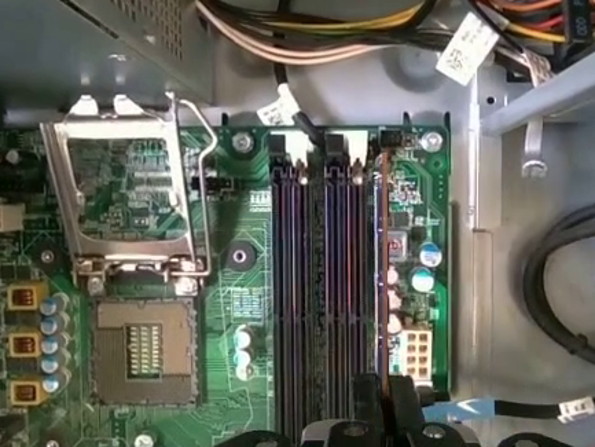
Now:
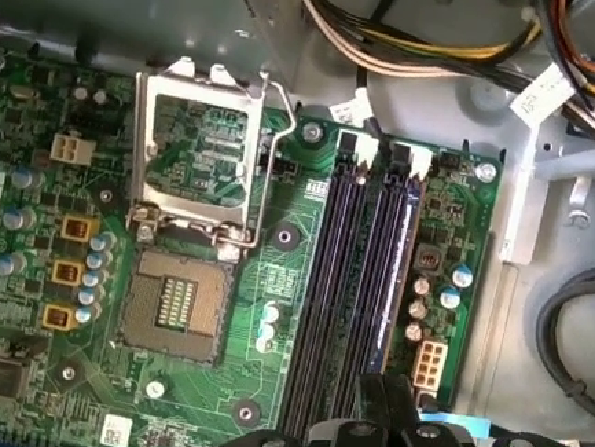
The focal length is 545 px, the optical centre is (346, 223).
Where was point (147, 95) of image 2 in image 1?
[58, 143]
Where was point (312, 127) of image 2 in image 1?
[241, 136]
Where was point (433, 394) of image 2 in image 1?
[429, 384]
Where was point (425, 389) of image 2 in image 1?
[419, 381]
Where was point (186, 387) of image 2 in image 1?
[175, 432]
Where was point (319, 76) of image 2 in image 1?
[241, 82]
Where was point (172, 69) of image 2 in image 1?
[74, 111]
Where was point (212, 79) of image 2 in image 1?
[117, 111]
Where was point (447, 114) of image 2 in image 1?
[379, 91]
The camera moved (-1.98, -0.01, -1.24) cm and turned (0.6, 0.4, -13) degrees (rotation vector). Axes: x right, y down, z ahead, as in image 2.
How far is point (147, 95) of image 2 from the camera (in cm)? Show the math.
Same point in image 1: (58, 143)
Lens distortion: small
With the camera's turn undone = (58, 143) rotated by (-0.6, -0.4, 13) degrees = (79, 85)
Shift in x = 79 - 147 = -68 px
Pixels from centre = 79 - 346 = -267 px
Depth = (focal length × move right - pixels from centre × move ahead) / shift = (545 × (-1.98) - (-267) × (-1.24)) / (-68) = (-1079.1 - 331.08) / (-68) = -1410.18 / (-68) = 20.7 cm
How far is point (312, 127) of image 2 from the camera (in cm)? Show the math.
Same point in image 1: (241, 136)
Lens distortion: small
With the camera's turn undone = (241, 136) rotated by (-0.6, -0.4, 13) degrees = (259, 120)
Shift in x = 259 - 312 = -53 px
Pixels from centre = 259 - 346 = -87 px
Depth = (focal length × move right - pixels from centre × move ahead) / shift = (545 × (-1.98) - (-87) × (-1.24)) / (-53) = (-1079.1 - 107.88) / (-53) = -1186.98 / (-53) = 22.4 cm
